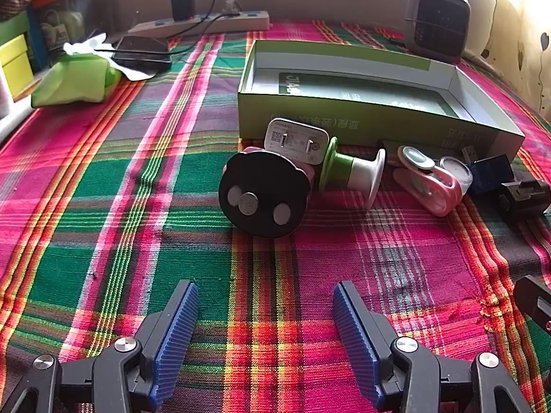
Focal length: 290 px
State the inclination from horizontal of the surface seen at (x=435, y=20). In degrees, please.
about 84°
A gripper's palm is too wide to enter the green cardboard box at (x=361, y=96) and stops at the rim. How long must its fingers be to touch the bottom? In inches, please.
about 1.3 inches
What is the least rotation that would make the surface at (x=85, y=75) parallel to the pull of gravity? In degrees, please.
about 14°
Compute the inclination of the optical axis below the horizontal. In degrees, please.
about 47°
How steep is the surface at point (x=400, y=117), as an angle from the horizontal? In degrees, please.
about 87°
